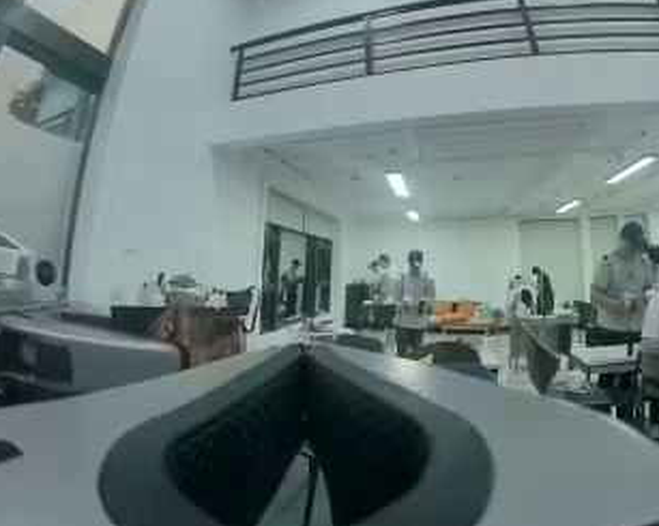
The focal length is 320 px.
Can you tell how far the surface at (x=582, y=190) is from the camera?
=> Maybe 503.2cm.
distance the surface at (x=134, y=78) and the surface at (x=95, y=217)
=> It comes to 124.3cm.
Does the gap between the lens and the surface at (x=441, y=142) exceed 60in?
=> Yes
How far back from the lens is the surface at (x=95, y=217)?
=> I'd say 210.3cm.
